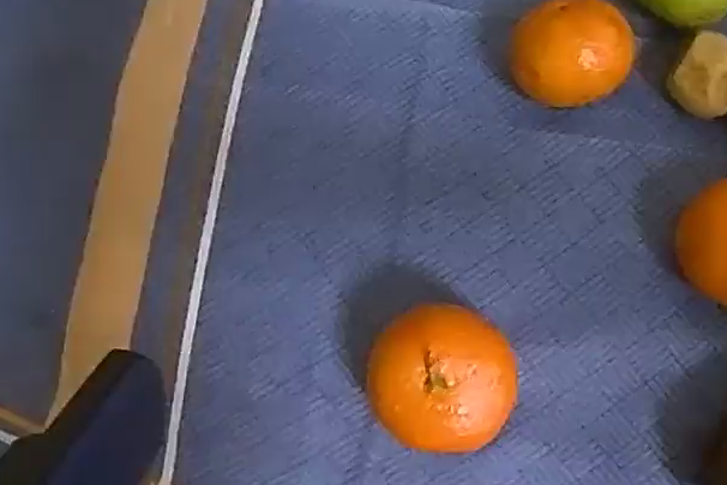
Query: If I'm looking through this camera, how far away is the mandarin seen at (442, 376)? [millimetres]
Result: 168 millimetres.
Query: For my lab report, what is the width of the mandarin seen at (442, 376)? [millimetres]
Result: 37 millimetres.
